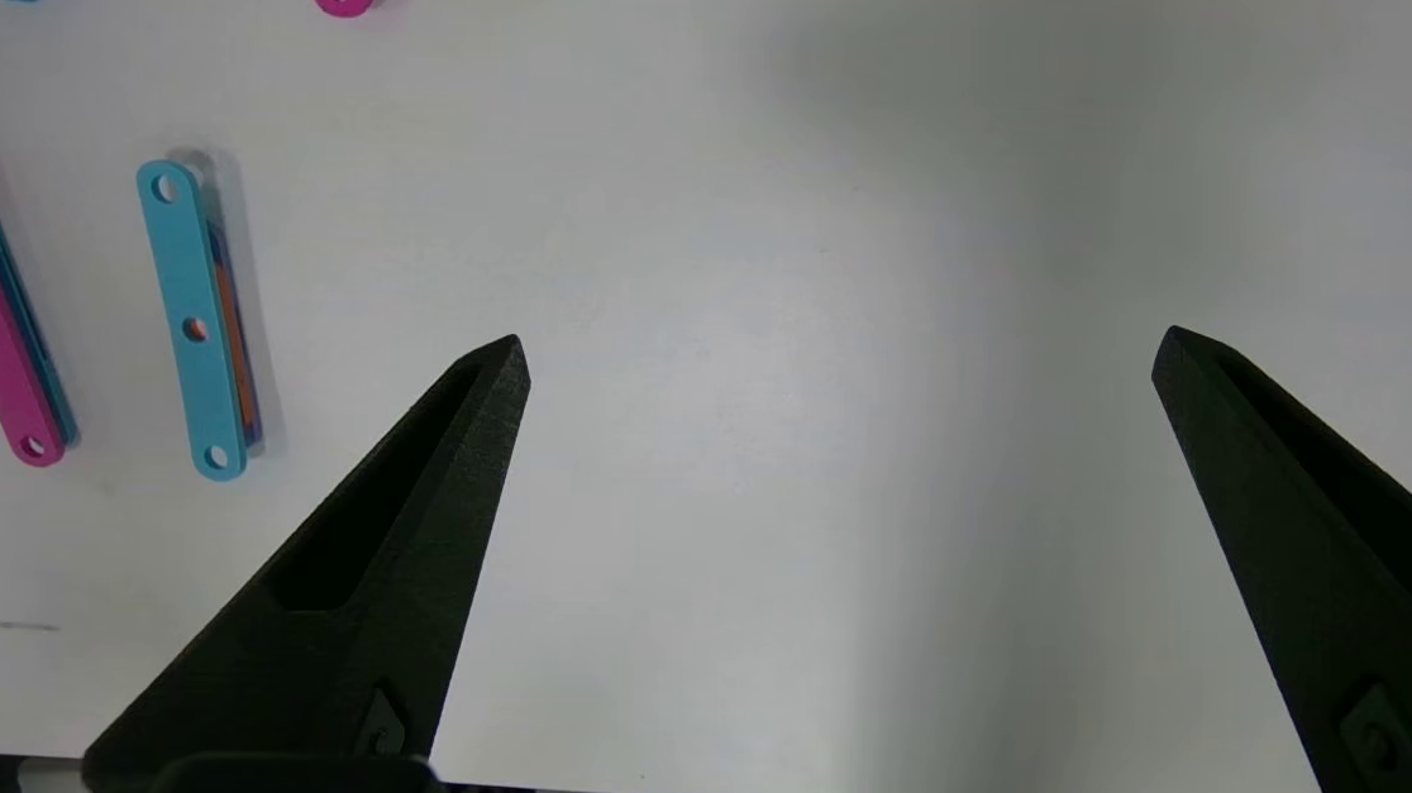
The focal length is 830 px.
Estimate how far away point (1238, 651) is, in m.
0.315
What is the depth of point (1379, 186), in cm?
26.1
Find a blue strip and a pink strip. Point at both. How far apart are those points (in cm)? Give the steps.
Blue strip: pixel (173, 218), depth ≈ 28.3 cm
Pink strip: pixel (5, 367), depth ≈ 30.9 cm
Gap across the image ≈ 9.7 cm
Depth gap = 30.9 − 28.3 = 2.6 cm
Distance = √(gap across the image² + depth gap²) = √(9.7² + 2.6²) = 10.0 cm
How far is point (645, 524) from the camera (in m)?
0.317
